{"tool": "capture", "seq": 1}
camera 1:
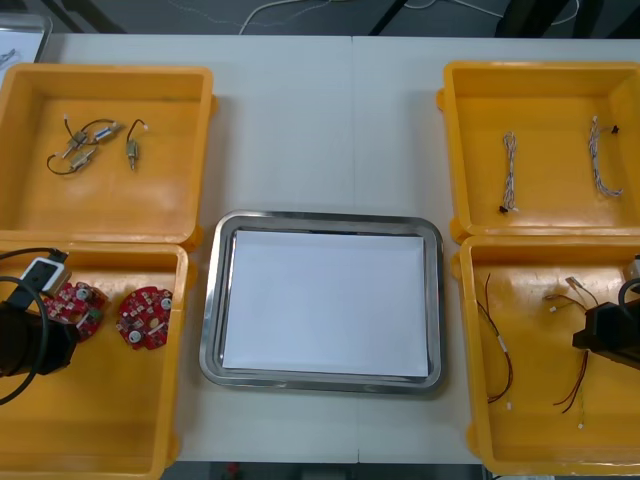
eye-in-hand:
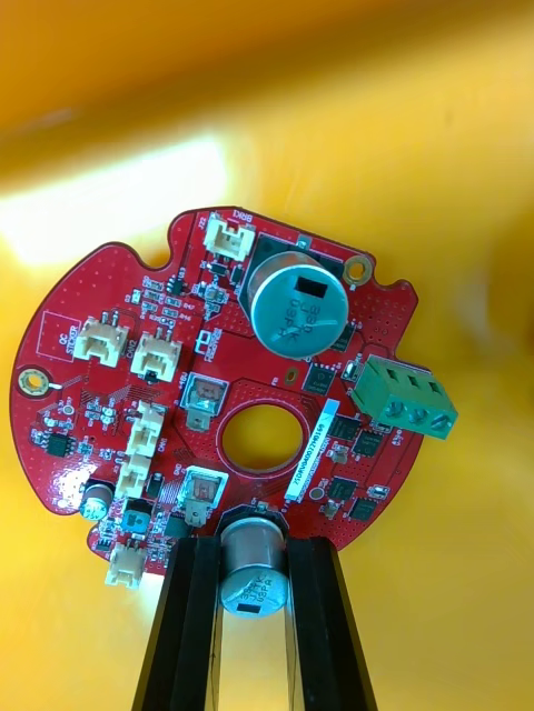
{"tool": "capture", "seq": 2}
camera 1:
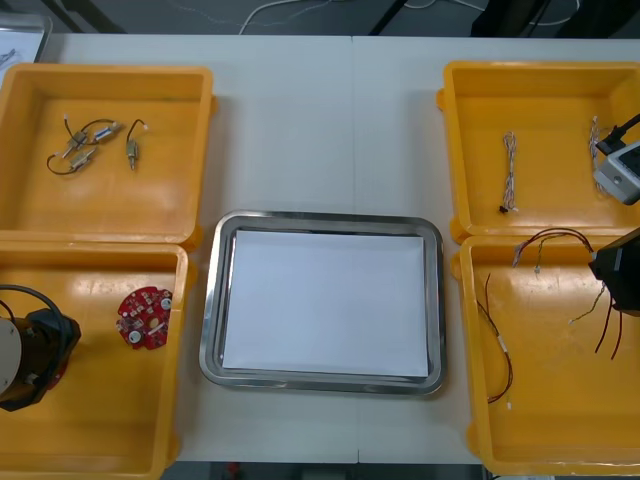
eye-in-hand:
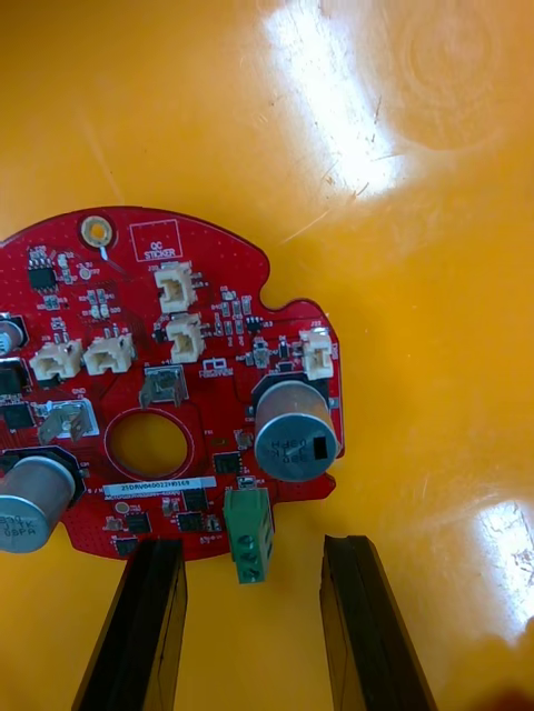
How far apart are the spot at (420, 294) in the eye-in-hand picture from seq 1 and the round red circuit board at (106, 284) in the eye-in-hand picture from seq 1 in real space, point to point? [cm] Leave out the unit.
6.9
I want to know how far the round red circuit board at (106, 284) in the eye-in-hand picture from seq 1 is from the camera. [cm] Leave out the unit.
9.1
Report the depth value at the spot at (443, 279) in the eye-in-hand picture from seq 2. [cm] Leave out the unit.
10.1
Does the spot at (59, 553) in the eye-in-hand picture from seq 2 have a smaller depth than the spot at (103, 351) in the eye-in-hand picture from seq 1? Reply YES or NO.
NO
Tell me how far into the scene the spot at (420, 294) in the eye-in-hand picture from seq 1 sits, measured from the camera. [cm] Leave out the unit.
9.9
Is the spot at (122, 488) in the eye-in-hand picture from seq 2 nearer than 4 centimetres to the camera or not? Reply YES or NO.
NO
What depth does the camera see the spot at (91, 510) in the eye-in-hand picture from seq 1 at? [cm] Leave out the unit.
10.1
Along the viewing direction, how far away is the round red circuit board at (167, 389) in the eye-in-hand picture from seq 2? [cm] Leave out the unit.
9.5
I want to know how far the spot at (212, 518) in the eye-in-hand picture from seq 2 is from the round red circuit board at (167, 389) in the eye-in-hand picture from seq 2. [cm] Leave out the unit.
3.9
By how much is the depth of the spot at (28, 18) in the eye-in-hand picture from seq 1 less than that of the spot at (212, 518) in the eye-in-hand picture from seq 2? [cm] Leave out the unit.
2.7
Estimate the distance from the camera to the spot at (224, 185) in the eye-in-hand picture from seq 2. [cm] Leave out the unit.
9.8
